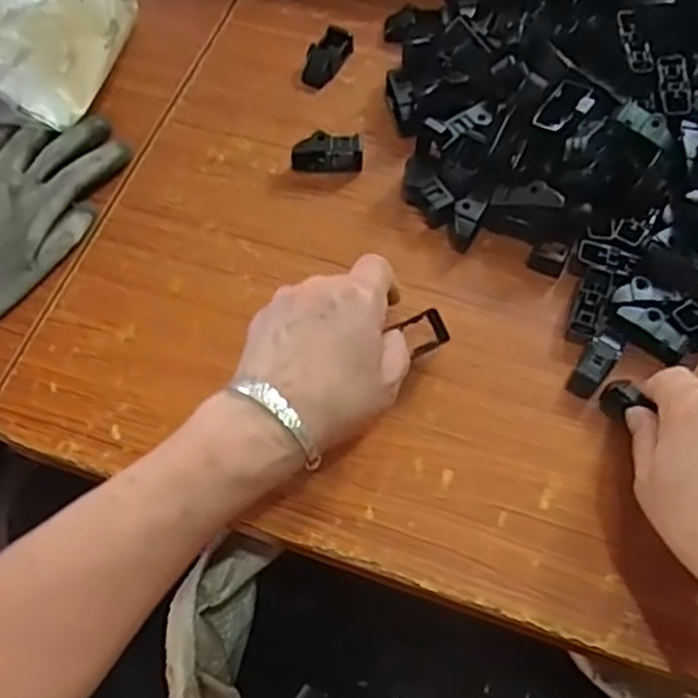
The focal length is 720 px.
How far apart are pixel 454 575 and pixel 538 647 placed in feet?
0.734

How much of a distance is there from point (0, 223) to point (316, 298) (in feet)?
0.824

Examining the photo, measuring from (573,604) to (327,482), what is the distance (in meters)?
0.149

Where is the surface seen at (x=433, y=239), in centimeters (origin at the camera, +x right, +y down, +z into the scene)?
(5.8, -7.5, 49.5)

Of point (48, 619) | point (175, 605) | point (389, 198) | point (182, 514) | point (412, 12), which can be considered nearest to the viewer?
point (48, 619)

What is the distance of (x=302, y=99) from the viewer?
552mm

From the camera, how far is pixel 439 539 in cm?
40.5

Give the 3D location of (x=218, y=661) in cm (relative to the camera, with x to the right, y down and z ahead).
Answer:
(-8.4, 20.2, 46.6)

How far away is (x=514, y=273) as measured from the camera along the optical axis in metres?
0.483

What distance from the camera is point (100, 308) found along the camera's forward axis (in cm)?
47.1

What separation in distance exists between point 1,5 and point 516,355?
414 mm

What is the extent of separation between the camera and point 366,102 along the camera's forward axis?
0.549 meters

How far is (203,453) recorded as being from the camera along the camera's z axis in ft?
1.103

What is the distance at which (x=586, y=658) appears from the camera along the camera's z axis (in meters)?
0.469

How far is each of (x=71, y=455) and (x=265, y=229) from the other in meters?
0.196

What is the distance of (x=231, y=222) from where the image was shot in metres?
0.504

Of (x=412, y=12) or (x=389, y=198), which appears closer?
(x=389, y=198)

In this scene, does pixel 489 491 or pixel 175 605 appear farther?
pixel 175 605

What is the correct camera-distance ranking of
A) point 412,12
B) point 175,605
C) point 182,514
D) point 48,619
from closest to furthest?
point 48,619
point 182,514
point 175,605
point 412,12

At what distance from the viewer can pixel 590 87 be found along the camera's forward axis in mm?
500

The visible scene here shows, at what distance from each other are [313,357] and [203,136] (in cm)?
25.4

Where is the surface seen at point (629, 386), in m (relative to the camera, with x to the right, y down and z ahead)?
(0.167, 0.022, 0.429)

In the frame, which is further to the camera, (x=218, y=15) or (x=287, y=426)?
(x=218, y=15)
